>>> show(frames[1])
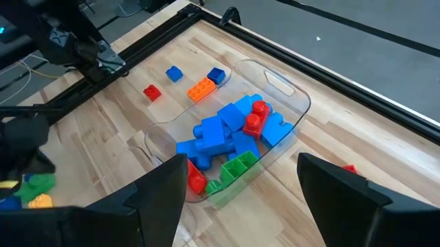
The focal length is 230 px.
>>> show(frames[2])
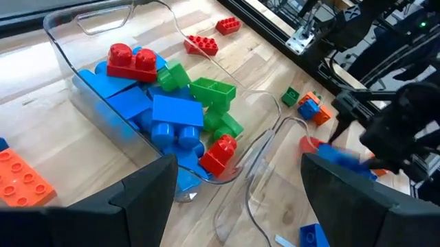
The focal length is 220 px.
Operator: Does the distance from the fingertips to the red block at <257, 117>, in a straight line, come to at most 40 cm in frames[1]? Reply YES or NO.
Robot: YES
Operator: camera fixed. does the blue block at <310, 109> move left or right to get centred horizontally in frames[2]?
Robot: Left
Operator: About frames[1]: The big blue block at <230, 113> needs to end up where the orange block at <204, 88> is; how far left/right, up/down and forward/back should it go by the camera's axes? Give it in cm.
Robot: Left 6.0 cm; up 6.5 cm; forward 8.9 cm
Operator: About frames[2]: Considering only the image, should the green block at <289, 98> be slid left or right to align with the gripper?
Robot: Left
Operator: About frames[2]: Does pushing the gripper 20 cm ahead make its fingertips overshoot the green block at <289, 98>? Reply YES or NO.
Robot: NO
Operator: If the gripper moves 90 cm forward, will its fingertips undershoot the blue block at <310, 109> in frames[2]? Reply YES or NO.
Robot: NO
